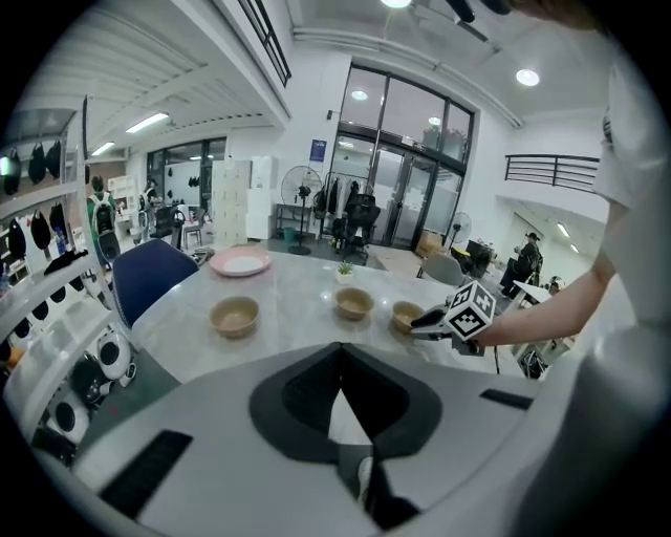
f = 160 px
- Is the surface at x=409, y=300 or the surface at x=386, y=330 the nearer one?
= surface at x=386, y=330
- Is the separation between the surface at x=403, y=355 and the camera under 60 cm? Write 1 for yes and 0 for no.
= 1
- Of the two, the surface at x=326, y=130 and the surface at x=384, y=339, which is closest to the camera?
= surface at x=384, y=339
